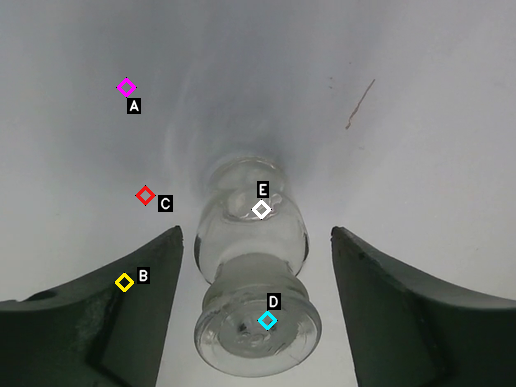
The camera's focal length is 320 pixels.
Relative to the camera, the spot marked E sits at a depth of 0.12 m.
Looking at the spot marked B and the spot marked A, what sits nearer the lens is the spot marked B.
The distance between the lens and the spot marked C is 0.17 m.
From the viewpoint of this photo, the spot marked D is 0.09 m away.
